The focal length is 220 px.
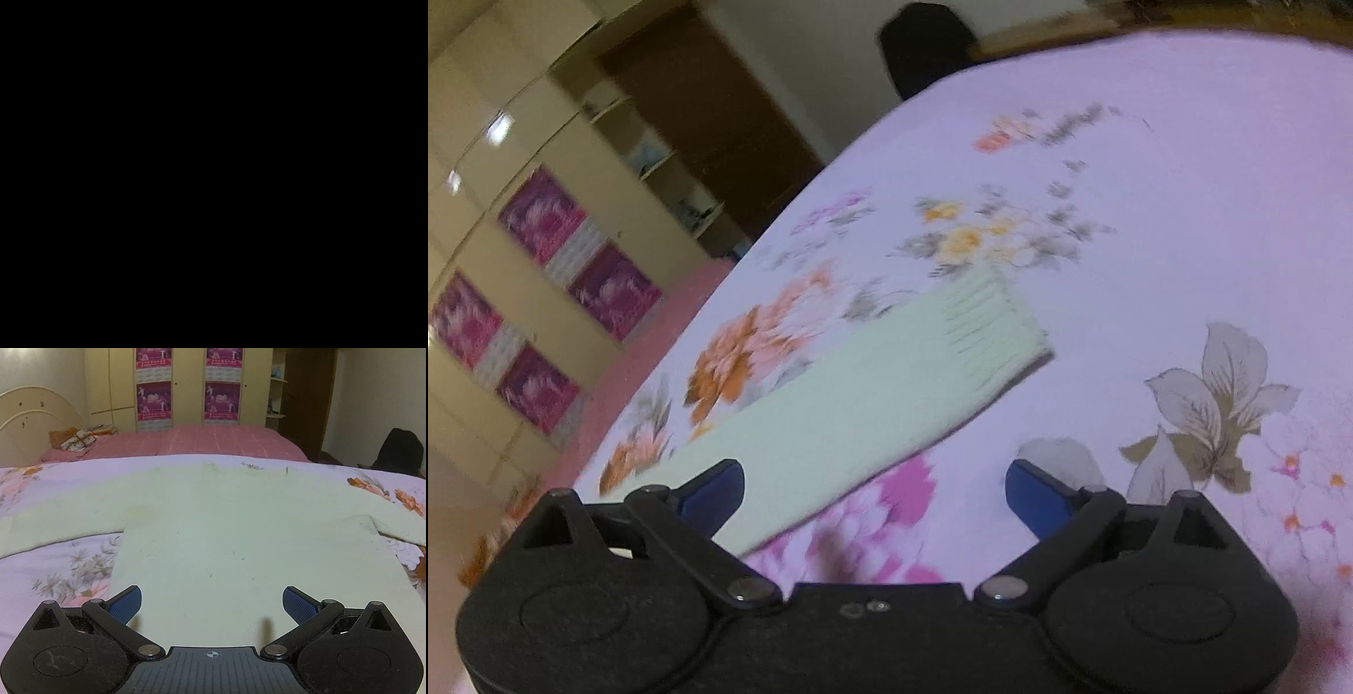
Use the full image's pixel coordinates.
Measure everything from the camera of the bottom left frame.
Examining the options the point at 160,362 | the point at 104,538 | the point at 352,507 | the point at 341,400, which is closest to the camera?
the point at 104,538

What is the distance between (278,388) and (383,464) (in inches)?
67.99

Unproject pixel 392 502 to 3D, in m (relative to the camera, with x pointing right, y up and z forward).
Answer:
(0.385, 0.047, 0.329)

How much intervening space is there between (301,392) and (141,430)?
7.540 feet

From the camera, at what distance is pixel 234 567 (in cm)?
20.0

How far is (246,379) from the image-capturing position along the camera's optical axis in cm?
206.5

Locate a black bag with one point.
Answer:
[400, 452]

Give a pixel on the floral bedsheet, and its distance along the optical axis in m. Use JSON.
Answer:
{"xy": [39, 572], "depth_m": 0.182}

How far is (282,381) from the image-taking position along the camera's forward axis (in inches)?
87.84

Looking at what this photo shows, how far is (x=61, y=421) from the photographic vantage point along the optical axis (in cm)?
142.3

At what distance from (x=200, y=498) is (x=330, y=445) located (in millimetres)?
3424

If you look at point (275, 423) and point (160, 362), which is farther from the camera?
point (275, 423)

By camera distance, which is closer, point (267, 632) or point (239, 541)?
point (267, 632)

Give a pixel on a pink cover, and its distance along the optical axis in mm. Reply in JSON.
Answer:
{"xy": [200, 439], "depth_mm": 1470}

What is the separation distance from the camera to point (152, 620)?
15.4 centimetres

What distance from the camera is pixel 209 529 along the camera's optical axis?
24.5 cm

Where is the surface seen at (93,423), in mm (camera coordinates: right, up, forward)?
(-1491, 1257, 2146)

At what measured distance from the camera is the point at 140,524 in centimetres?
24.9

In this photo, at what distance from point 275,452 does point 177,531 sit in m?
1.301

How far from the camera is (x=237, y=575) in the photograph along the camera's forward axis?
0.194 meters

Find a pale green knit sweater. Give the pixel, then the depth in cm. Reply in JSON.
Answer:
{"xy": [213, 533], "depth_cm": 23.9}
